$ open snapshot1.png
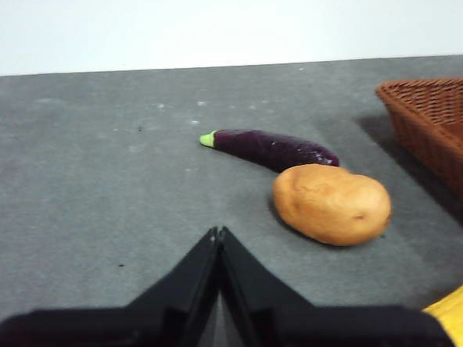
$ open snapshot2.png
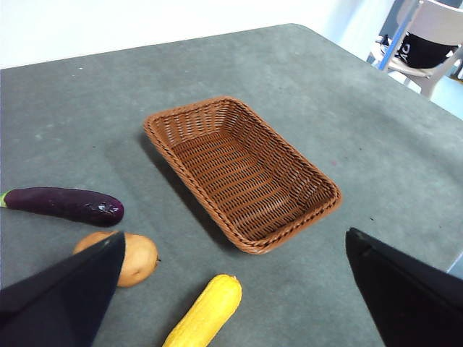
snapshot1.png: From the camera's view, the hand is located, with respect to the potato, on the left.
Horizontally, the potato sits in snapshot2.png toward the left.
